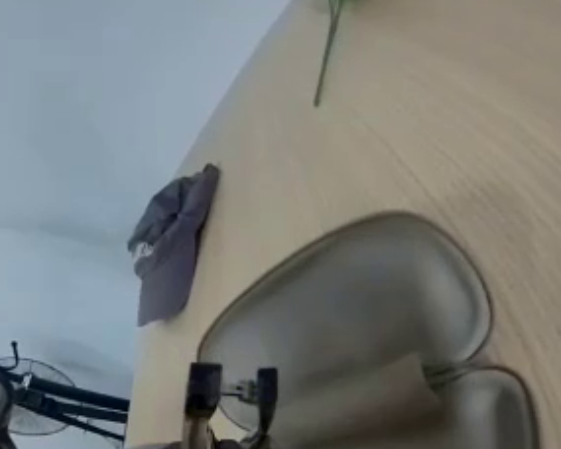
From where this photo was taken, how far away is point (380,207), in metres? 0.217 m
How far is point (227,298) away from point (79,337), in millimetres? 1914 mm
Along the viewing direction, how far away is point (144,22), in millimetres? 698 mm
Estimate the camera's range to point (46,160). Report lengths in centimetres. 85.5 cm
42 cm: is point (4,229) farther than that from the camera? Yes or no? yes
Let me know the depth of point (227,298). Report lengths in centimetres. 32.6 cm
